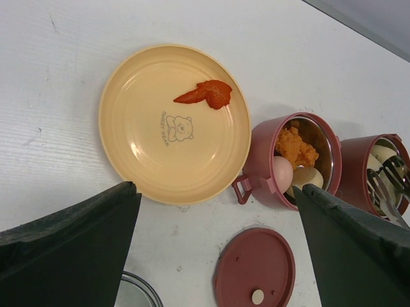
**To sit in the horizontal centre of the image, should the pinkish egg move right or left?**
left

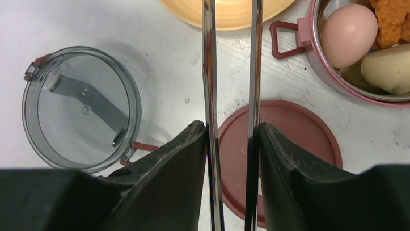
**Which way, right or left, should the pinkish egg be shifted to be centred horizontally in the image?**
left

